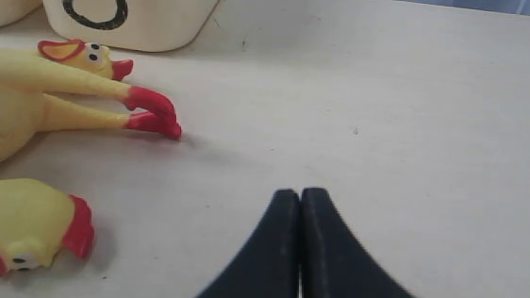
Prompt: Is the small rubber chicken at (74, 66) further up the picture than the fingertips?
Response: Yes.

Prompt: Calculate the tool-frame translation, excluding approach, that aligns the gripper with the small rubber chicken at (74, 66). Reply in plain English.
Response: Move the gripper 18.6 centimeters to the left and 4.0 centimeters down.

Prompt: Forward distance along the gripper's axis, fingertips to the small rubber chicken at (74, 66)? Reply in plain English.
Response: Looks like 27.8 centimeters.

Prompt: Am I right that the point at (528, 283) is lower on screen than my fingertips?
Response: Yes.

